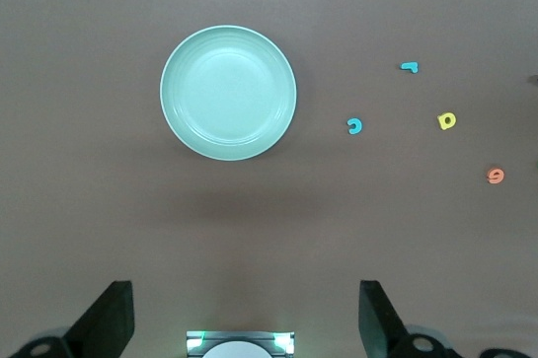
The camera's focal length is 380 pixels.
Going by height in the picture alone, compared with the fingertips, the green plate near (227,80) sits higher.
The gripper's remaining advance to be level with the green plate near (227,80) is 41.9 centimeters.
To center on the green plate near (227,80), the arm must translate left.
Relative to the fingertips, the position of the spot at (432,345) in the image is lower.
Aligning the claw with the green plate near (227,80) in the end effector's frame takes 5.6 centimeters to the left and 12.1 centimeters up.
